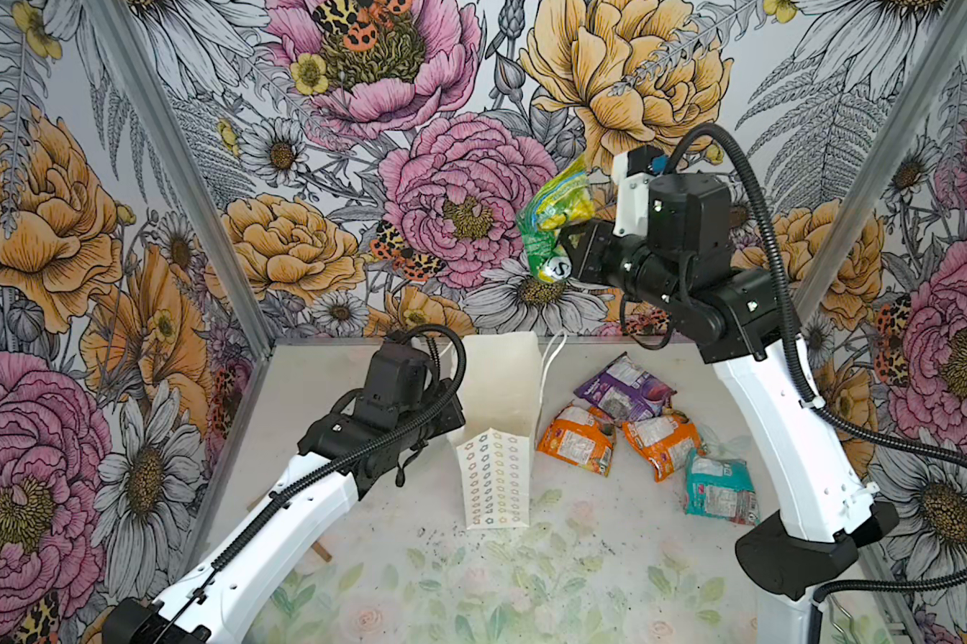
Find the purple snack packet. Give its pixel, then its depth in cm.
(625, 391), 105.4 cm
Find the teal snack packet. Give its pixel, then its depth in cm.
(711, 489), 95.0 cm
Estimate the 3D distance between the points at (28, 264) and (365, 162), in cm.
51.0
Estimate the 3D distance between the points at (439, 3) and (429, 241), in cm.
39.4
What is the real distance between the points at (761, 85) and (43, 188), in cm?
102.2
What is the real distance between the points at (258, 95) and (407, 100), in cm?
23.6
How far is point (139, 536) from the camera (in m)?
0.85
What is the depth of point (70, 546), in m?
0.71
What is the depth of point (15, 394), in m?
0.63
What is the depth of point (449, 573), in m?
0.90
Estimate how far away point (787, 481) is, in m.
0.49
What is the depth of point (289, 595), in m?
0.88
